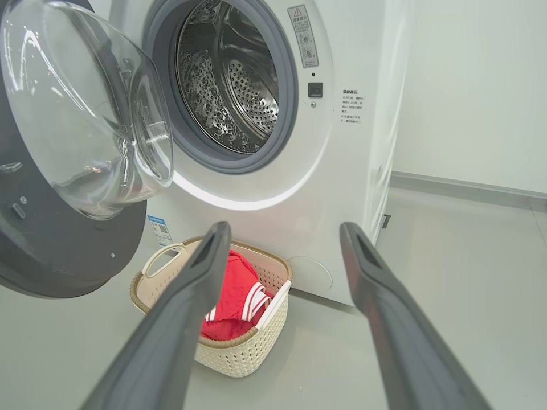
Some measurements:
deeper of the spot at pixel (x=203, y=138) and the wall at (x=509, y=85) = the wall at (x=509, y=85)
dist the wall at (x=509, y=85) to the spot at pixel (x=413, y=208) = 42.1 centimetres
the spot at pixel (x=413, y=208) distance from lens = 95.9 centimetres
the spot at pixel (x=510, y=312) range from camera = 56.6 centimetres
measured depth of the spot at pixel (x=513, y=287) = 62.3 centimetres
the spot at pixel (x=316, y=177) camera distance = 47.4 centimetres
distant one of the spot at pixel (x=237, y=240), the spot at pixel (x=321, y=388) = the spot at pixel (x=237, y=240)
